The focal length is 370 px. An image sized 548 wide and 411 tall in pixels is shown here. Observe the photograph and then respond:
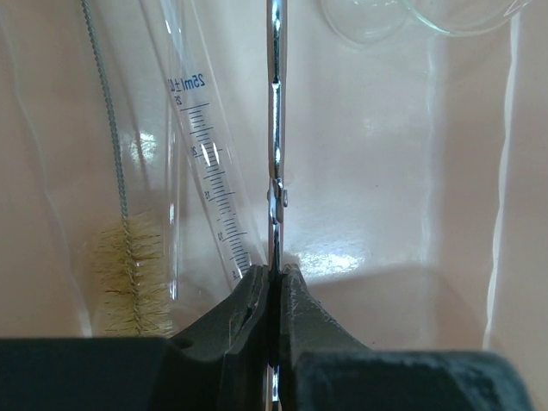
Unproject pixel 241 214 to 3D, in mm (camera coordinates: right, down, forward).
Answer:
(-15, 5, 178)

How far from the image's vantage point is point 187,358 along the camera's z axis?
0.134 feet

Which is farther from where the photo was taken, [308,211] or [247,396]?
[308,211]

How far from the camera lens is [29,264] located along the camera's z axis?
0.121m

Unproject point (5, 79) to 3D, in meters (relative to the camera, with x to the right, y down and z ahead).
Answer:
(-0.083, -0.039, 0.120)

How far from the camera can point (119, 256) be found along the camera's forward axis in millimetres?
152

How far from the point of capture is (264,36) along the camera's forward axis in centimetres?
16.2

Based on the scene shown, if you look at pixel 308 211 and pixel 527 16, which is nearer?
pixel 527 16

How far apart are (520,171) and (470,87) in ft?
0.152

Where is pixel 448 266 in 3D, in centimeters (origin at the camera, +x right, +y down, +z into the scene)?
(9.6, 3.4, 19.7)

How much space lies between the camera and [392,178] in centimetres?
18.9

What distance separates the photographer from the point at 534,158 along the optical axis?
139mm

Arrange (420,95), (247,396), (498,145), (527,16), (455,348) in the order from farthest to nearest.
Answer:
(420,95)
(498,145)
(527,16)
(247,396)
(455,348)

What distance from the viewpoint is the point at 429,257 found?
0.667 ft

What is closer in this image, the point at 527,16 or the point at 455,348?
the point at 455,348

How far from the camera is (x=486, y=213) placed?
16.8 centimetres

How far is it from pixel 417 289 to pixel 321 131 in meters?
0.109

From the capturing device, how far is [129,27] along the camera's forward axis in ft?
0.497

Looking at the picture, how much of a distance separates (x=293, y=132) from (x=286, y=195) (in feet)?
0.100

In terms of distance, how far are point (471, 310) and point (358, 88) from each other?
128mm

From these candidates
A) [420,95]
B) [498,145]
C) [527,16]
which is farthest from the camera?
[420,95]

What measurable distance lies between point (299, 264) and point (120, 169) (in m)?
0.097

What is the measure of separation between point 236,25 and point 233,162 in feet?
0.192
